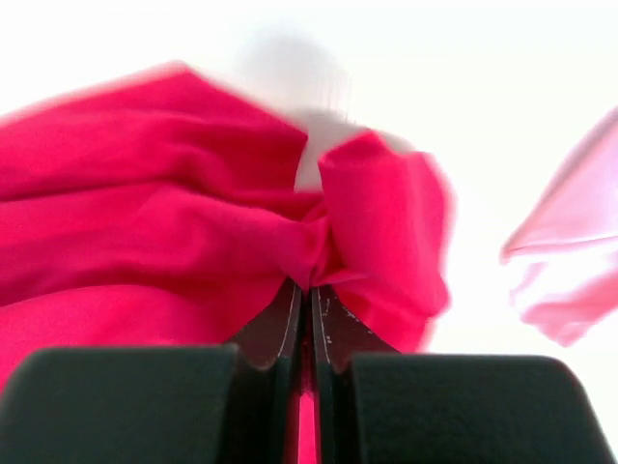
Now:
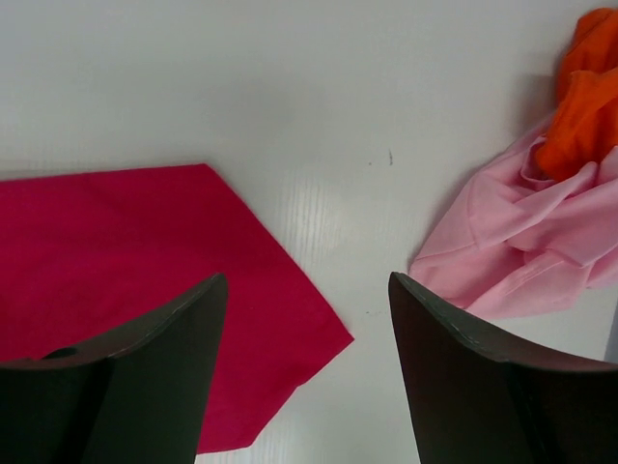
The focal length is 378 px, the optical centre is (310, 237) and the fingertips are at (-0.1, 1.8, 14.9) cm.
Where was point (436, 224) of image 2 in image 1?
[558, 194]
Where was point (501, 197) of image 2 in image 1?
out of view
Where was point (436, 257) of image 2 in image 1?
[552, 248]
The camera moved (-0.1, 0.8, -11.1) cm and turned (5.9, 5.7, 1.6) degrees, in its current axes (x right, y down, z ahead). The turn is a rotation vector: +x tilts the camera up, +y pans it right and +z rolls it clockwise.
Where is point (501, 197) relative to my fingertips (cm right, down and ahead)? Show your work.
Same point in image 1: out of view, so can't triangulate
Estimated depth ≈ 32.0 cm
Right of the camera ≈ 16.4 cm
Down from the camera ≈ -3.4 cm
From the fingertips = (right, down, depth) - fingertips = (16.4, -3.4, 32.0) - (-0.1, 1.8, 14.9) = (16.5, -5.2, 17.1) cm
Between the fingers? no
